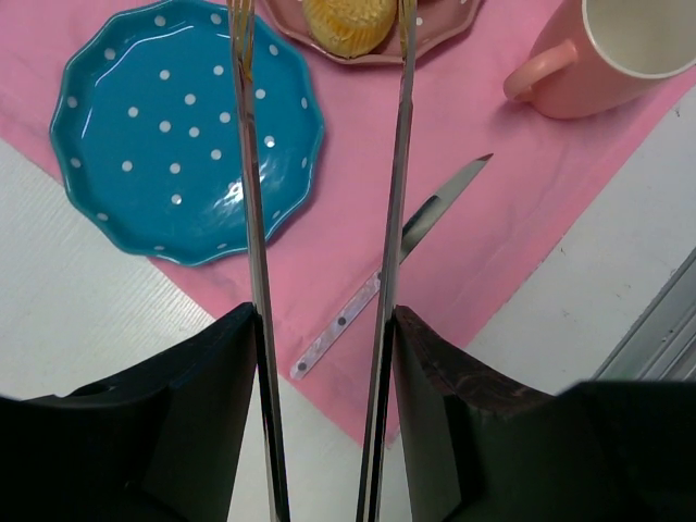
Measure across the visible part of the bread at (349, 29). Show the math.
Physical span ≈ 5.8 cm
Edges: (310, 29), (390, 29)
Span in pixels = 390 - 310 = 80 px
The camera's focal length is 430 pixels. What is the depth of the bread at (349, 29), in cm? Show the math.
Depth = focal length × physical span / span in pixels = 430 × 5.8 / 80 = 31.2 cm
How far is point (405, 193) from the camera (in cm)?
32.4
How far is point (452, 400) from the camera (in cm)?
6.7
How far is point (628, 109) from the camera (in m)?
0.34
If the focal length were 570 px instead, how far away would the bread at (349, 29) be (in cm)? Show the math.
Depth = focal length × physical span / span in pixels = 570 × 5.8 / 80 = 41.3 cm
